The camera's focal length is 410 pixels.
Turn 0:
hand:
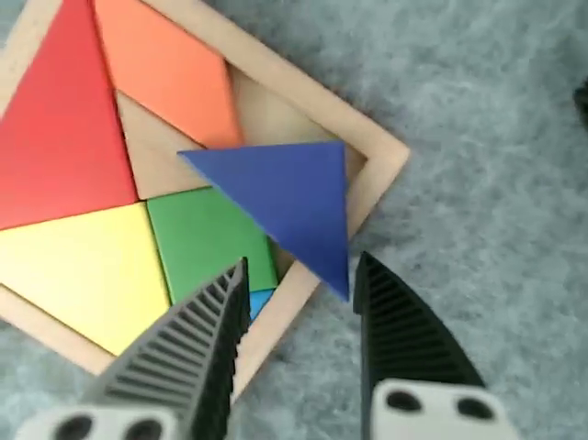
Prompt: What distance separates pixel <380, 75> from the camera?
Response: ~13.3 centimetres.

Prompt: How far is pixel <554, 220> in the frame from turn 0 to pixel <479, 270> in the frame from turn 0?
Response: ~2.9 centimetres.

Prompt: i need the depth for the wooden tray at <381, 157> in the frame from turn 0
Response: ~12.9 centimetres.

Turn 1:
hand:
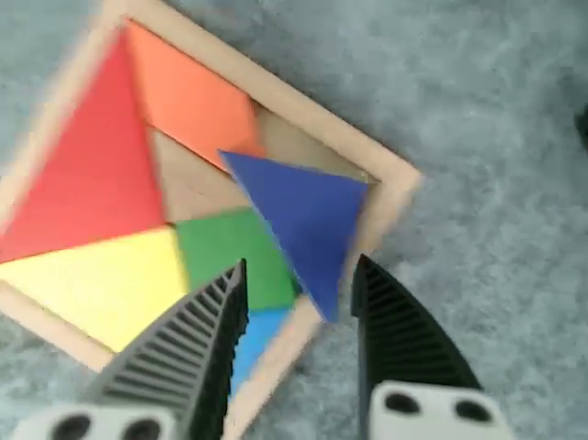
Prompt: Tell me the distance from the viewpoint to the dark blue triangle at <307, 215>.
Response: ~13.1 centimetres.

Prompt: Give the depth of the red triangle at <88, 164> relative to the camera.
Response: ~14.6 centimetres.

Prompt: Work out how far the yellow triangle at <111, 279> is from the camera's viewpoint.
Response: ~14.9 centimetres.

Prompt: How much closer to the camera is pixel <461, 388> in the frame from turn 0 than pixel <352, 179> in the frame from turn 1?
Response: 5.5 centimetres.

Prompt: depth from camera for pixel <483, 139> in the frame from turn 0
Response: ~13.4 centimetres.

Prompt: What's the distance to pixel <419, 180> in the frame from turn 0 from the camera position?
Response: ~13.7 centimetres.

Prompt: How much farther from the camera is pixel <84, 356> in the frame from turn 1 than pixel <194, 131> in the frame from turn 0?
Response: 2.3 centimetres.

